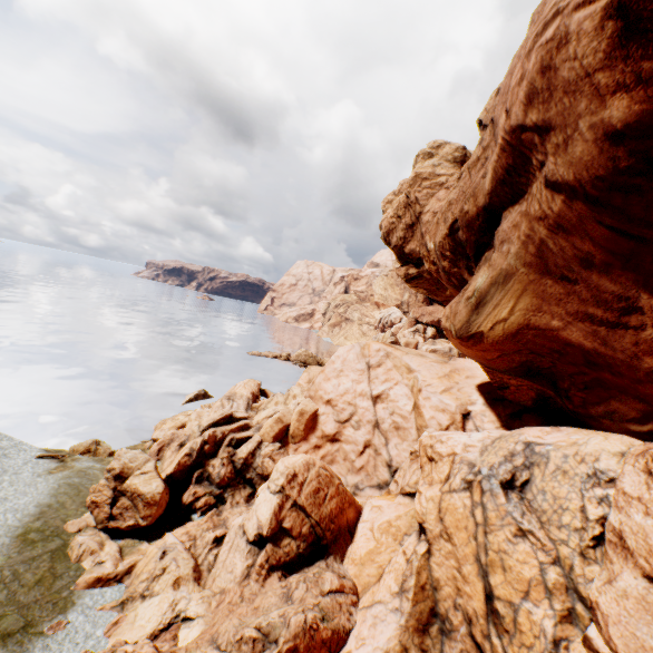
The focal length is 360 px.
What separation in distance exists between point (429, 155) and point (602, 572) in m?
60.3

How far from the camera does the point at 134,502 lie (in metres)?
16.3

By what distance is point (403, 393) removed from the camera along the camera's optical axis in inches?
696

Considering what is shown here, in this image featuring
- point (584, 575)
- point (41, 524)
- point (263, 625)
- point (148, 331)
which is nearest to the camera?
point (584, 575)

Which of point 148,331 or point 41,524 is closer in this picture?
point 41,524

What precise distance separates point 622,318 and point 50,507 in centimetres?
2260

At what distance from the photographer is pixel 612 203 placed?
24.3ft

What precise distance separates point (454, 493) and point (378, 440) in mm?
6847

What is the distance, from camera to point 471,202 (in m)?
12.1

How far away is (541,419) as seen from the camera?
13.3 m

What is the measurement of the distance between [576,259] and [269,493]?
41.4 feet

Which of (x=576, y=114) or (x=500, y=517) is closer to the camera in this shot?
(x=576, y=114)

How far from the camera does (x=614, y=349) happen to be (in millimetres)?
8583

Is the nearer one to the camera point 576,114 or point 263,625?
point 576,114

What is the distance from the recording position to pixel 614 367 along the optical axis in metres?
8.79

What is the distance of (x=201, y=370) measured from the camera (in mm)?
47214

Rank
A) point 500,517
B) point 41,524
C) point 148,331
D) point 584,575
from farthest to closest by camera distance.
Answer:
point 148,331
point 41,524
point 500,517
point 584,575

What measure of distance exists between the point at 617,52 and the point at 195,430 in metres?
22.2

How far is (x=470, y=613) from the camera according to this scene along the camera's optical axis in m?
10.1

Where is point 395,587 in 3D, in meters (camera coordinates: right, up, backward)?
(2.20, -8.34, -11.57)

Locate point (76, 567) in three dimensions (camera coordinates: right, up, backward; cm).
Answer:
(-946, -913, -1395)

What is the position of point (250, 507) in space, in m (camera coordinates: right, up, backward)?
(-3.80, -9.03, -18.15)

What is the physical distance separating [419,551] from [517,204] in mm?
11269
